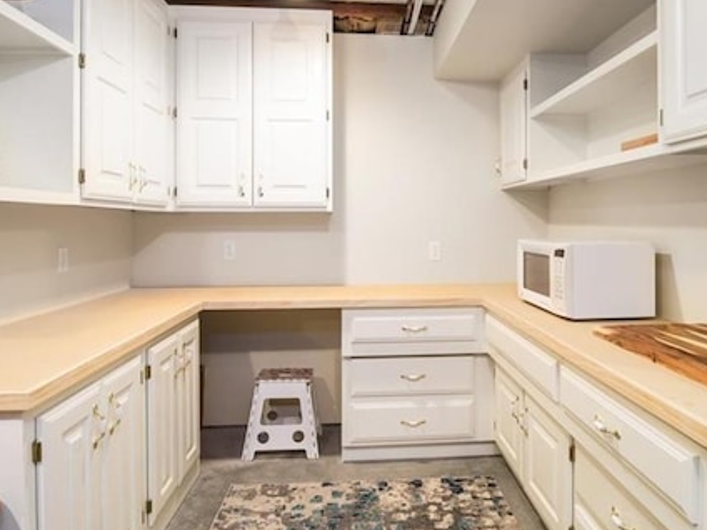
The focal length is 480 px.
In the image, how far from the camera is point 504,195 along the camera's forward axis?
3.07 meters

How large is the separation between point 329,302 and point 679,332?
5.09 ft

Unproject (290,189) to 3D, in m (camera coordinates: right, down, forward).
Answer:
(-0.34, -0.44, 2.75)

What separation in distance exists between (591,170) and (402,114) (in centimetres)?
144

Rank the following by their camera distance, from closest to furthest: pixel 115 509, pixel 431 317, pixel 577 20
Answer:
pixel 115 509, pixel 577 20, pixel 431 317

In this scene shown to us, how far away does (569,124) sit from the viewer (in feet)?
8.18

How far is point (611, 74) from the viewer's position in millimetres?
1700

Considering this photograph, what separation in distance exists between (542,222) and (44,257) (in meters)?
2.71

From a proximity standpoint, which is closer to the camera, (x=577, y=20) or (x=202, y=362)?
(x=577, y=20)

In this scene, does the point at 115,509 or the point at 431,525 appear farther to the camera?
the point at 431,525

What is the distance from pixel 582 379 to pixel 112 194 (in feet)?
6.31

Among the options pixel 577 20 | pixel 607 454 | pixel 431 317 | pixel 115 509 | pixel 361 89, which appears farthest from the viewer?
pixel 361 89

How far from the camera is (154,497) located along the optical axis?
2001mm

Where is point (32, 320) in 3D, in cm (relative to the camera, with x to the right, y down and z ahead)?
(-122, 20, 200)

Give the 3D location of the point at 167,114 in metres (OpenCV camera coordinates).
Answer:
(-0.98, -0.82, 2.64)

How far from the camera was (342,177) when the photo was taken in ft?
10.1

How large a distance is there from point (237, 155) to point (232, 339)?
116 cm

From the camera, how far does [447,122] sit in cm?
304

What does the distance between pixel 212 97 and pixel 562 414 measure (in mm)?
2343

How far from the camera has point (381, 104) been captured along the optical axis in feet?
9.95

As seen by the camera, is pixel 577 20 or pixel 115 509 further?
pixel 577 20

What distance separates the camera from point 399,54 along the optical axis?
299cm

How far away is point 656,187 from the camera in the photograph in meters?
1.90
